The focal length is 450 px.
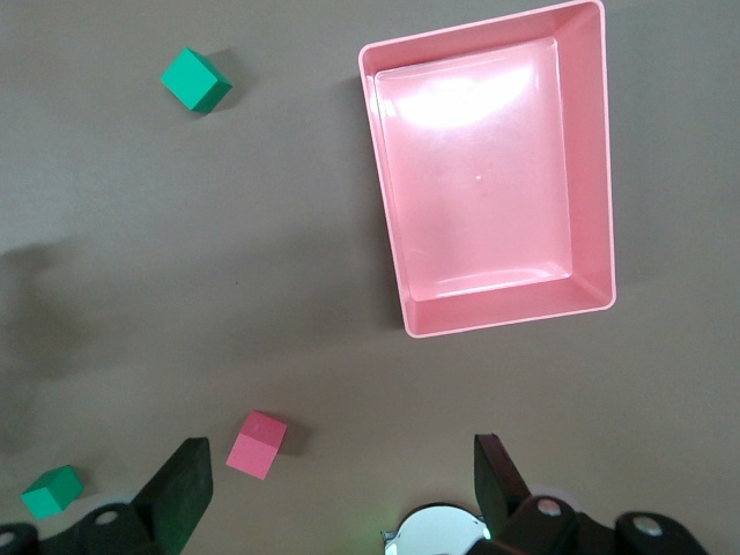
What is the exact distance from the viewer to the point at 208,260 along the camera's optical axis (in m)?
0.619

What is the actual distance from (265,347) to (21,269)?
365 mm

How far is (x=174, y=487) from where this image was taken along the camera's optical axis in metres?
0.121

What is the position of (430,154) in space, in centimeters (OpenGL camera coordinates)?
(7.3, 15.8, -56.4)

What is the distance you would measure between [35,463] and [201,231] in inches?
19.89

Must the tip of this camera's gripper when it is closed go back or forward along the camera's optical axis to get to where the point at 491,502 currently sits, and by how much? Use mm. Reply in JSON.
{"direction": "back", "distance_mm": 37}

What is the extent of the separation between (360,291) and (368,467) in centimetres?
29.1

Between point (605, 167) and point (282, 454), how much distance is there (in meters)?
0.601

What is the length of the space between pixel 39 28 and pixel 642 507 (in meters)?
1.078

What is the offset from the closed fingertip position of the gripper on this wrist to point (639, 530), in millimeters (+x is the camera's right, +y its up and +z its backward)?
(67, 7, 71)

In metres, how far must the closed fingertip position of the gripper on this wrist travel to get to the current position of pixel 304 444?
0.575

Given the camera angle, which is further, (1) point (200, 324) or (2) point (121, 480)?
(2) point (121, 480)

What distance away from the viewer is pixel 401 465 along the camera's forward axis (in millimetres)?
698

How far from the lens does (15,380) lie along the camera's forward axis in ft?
2.254

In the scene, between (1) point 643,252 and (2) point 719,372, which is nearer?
(1) point 643,252

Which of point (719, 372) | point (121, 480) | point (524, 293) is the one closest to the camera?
point (524, 293)

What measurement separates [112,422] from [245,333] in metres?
0.276

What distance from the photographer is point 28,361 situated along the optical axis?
67.6 centimetres

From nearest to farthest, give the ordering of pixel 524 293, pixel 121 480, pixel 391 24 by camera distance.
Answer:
pixel 391 24
pixel 524 293
pixel 121 480

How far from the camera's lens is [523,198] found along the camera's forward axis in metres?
0.574

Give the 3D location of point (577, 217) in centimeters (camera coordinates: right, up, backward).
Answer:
(25.5, 7.6, -55.4)

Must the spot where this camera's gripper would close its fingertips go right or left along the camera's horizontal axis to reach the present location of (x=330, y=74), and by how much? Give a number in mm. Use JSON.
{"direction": "left", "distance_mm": 41}

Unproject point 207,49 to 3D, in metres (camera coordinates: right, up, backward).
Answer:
(-0.202, 0.281, -0.542)

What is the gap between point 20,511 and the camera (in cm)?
76.1

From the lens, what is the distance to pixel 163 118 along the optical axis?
568 millimetres

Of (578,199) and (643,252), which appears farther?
(643,252)

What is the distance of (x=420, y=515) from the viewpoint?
2.313 ft
